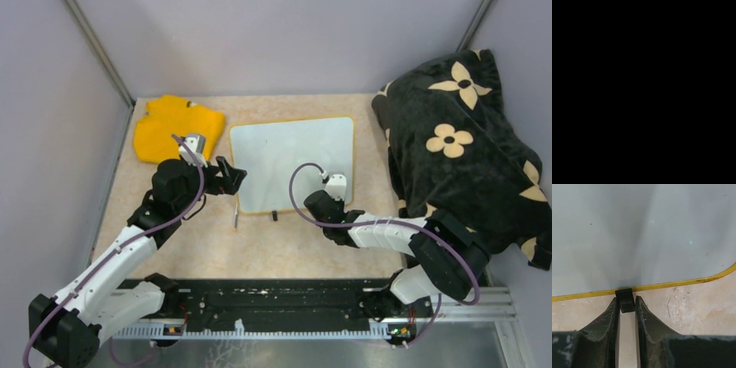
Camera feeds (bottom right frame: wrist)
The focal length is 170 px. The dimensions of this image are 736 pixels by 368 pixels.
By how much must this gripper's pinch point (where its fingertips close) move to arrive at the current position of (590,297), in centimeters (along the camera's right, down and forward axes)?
(-3.9, 0.0, 1.2)

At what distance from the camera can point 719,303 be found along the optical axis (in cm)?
16.6

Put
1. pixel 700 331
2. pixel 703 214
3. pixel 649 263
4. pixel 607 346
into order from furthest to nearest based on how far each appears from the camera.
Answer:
pixel 700 331
pixel 649 263
pixel 703 214
pixel 607 346

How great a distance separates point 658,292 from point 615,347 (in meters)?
0.083

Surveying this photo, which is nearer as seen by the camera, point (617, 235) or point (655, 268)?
point (617, 235)

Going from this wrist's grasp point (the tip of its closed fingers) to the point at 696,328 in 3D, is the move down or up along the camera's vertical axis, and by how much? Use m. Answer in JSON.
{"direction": "down", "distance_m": 0.030}

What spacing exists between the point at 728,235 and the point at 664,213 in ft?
0.141

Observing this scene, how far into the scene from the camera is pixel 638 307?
115 mm

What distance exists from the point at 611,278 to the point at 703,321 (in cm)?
10.2

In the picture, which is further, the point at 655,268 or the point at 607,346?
the point at 655,268

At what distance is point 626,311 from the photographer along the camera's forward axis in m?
0.144

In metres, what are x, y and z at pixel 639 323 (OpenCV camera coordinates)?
(-0.002, 0.026, 0.089)

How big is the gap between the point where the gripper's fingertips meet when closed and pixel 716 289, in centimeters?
8.6

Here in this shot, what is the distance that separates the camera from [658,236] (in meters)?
0.092

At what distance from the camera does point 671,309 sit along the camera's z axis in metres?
0.164

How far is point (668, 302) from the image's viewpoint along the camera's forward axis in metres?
0.163

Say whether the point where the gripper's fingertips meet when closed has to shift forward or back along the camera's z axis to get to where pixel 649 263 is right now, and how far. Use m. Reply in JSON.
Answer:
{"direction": "back", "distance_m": 0.037}

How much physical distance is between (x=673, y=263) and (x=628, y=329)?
3.34 inches

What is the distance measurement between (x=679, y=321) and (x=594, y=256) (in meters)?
0.108

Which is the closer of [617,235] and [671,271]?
[617,235]

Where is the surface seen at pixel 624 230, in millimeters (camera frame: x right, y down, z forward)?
(-10, -23, 86)

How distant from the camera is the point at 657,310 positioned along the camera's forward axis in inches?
6.41

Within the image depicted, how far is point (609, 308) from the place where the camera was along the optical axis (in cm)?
11.1

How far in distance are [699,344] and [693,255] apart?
0.084 meters

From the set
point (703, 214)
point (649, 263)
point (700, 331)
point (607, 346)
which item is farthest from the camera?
point (700, 331)

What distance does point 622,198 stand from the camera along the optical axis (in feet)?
0.234

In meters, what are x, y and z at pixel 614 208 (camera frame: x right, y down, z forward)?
(-0.014, -0.031, 0.074)
